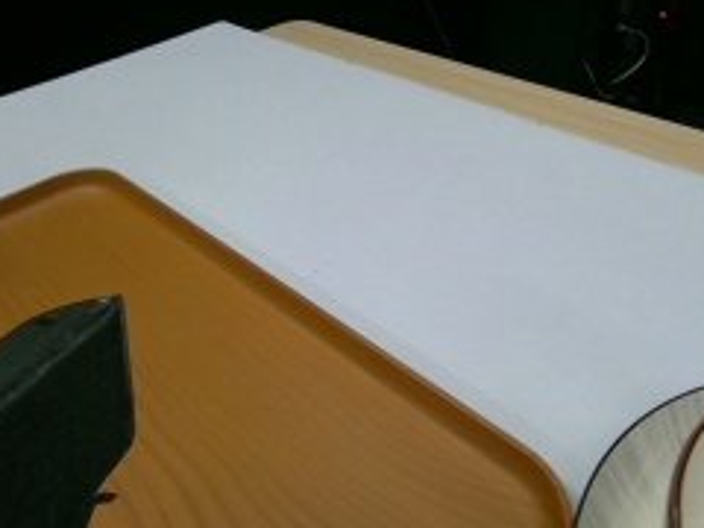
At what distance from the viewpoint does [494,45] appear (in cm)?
147.3

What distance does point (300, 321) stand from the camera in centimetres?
30.0

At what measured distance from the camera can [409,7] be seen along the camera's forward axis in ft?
4.774

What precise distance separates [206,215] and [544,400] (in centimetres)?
23.2

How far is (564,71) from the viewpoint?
4.661 ft

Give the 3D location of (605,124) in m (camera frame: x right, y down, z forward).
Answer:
(0.194, -0.107, 0.481)

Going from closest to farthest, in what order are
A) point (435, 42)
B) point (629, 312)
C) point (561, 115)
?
point (629, 312) → point (561, 115) → point (435, 42)

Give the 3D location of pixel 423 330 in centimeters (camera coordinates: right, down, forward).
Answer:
(3.4, 3.1, 29.7)

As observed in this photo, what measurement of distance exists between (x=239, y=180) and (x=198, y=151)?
0.061 metres

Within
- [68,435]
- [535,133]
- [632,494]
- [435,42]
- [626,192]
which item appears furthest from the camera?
[435,42]

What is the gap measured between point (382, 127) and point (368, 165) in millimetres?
54

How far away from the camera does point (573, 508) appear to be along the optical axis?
0.719 feet

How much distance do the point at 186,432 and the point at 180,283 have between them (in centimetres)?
9.9

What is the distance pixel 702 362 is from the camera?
0.264m

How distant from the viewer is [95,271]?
1.156 feet

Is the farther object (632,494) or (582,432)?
(582,432)

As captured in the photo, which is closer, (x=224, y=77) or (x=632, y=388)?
(x=632, y=388)

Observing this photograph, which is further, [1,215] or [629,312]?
[1,215]

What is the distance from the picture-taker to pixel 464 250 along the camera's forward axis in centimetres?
34.1

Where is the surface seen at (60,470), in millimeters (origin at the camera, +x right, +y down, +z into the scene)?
(-32, 23, 71)

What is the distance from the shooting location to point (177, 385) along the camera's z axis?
0.914 feet

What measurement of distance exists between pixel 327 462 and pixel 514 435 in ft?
0.241

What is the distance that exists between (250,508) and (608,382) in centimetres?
15.2
